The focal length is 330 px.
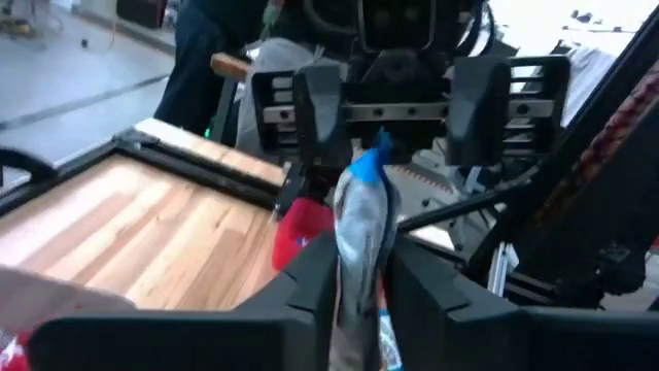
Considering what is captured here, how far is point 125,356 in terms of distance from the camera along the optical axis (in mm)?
35

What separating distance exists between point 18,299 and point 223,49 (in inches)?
61.70

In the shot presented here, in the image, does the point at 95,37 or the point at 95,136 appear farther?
the point at 95,37

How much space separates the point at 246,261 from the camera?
0.504m

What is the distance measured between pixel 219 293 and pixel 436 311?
1.398 ft

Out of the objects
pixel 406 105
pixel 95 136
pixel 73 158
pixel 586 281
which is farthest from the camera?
pixel 95 136

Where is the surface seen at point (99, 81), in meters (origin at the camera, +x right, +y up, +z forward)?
(-1.991, 0.912, 2.833)

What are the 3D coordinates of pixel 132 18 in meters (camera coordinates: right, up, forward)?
(-2.627, 2.244, 4.355)

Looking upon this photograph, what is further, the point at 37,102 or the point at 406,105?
the point at 37,102

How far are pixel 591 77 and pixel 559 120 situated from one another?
11.474 ft

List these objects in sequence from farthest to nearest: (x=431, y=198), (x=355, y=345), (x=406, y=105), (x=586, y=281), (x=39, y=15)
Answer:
(x=39, y=15), (x=431, y=198), (x=586, y=281), (x=406, y=105), (x=355, y=345)

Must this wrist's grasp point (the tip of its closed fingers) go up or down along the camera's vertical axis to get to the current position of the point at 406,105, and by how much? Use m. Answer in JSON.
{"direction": "up", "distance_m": 0.068}

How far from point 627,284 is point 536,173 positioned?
0.311 metres

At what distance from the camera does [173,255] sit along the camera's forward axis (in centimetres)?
46.2

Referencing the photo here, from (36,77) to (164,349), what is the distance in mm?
3430

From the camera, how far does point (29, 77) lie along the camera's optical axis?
97.14 inches

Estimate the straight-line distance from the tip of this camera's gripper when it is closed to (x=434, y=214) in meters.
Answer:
0.539

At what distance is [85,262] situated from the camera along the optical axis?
40.0cm

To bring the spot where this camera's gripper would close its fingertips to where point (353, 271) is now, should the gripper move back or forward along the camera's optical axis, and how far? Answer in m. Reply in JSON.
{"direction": "back", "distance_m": 0.025}

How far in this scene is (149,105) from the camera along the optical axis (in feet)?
9.242

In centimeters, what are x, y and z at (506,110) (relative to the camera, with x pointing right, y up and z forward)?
(9.0, 4.0, 17.2)

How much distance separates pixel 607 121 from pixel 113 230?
2.456ft

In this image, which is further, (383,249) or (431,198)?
(431,198)

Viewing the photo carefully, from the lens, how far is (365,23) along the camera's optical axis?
0.656 ft

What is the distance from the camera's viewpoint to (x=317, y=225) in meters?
0.584

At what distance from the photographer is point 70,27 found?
3.638 meters

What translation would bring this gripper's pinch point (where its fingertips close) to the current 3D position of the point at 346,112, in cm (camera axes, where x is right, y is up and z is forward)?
(-0.1, 6.5, 9.5)
